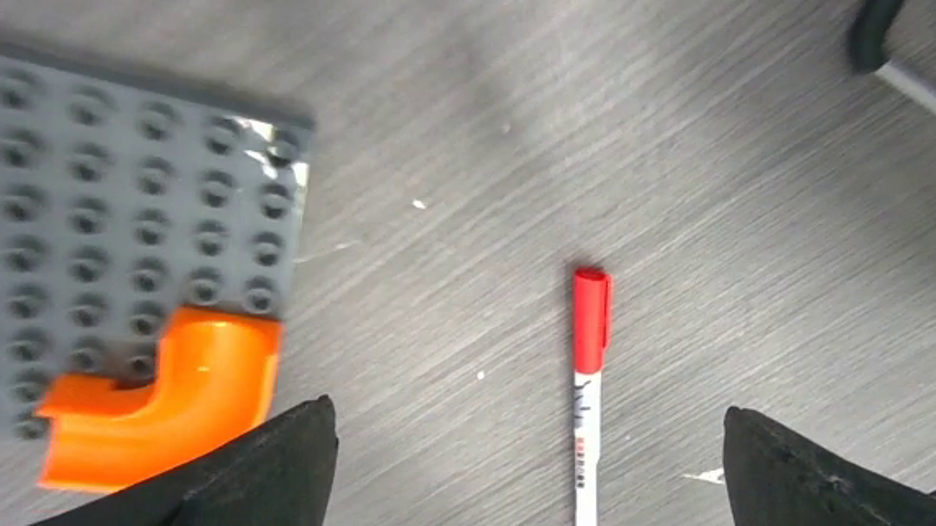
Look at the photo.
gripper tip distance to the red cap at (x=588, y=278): 10.5 cm
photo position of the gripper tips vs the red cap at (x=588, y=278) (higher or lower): lower
